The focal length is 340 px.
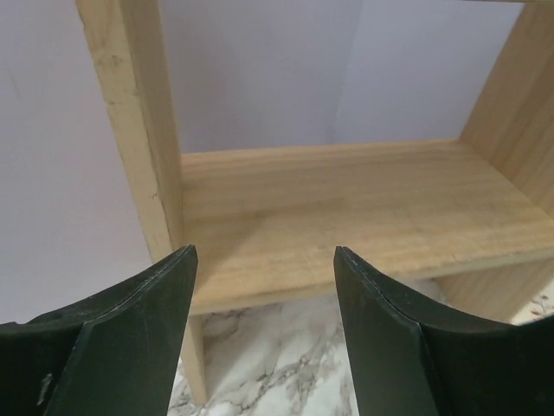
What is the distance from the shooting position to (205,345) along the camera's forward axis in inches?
17.52

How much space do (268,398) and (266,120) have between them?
42.3 cm

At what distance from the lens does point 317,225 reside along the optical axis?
316 millimetres

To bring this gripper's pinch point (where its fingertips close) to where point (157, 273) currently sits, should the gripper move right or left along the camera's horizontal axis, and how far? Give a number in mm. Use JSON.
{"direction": "left", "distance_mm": 34}

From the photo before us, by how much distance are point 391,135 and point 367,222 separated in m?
0.405

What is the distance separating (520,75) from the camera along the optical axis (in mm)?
364

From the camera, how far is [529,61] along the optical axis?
13.94 inches

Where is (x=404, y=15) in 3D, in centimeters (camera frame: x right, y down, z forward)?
(20.3, -31.9, 54.4)

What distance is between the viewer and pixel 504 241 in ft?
1.047

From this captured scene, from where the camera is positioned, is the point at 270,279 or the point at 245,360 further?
the point at 245,360

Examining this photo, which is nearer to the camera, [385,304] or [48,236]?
[385,304]

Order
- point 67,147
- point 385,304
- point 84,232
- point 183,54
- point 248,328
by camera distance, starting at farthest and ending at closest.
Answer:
1. point 248,328
2. point 183,54
3. point 84,232
4. point 67,147
5. point 385,304

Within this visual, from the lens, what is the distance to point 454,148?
0.436 meters

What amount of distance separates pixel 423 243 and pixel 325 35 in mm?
407

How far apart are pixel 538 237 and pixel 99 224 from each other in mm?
455

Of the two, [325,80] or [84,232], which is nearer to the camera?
[84,232]

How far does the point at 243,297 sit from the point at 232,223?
79mm

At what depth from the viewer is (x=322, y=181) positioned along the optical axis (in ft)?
1.198

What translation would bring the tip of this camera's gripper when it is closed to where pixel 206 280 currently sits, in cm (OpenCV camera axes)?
(-5.0, 3.4, 11.5)

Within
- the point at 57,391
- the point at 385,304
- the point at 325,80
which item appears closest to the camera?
the point at 57,391

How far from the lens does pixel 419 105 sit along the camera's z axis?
605mm

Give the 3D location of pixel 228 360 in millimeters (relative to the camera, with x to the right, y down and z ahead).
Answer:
(-65, 190, 432)

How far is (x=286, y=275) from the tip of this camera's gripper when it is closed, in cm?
12.8

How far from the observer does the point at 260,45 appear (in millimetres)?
483

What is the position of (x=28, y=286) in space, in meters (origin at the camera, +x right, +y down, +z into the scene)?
(-0.257, 0.076, 0.343)

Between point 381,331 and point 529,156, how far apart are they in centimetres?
38.5

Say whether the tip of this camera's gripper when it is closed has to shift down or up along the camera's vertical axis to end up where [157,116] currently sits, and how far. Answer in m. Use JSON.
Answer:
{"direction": "up", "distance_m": 0.074}
